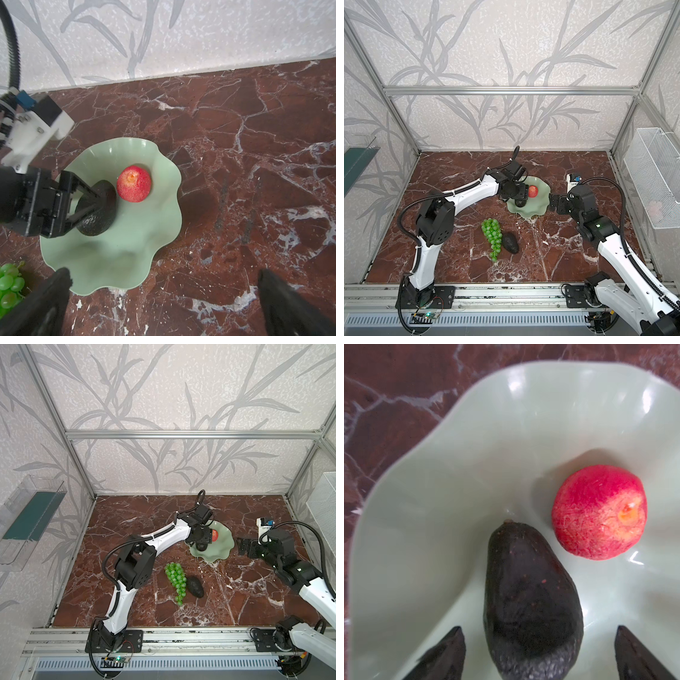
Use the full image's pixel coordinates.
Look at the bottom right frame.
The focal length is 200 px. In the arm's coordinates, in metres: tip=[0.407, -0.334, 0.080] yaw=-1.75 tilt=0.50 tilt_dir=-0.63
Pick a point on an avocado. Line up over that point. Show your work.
Avocado: pixel (530, 608)
Spot straight below the gripper: (537, 638)
Gap right in the picture ≈ -0.002 m
Gap up in the picture ≈ 0.012 m
Picture right, in the arm's axes = (cos(yaw), sin(yaw)) = (cos(-1.75), sin(-1.75)) = (-0.178, -0.984)
Picture up, in the arm's axes = (-sin(yaw), cos(yaw)) = (0.984, -0.178)
Move = gap right × picture right + gap up × picture up = -0.002 × (-0.178, -0.984) + 0.012 × (0.984, -0.178) = (0.012, 0.000) m
Goal = tip + move = (0.407, -0.334) + (0.012, 0.000) = (0.419, -0.334) m
Length of the move = √(0.012² + 0.000²) = 0.012 m
Lined up to begin with (within 0.02 m)? 0.012 < 0.02, so yes
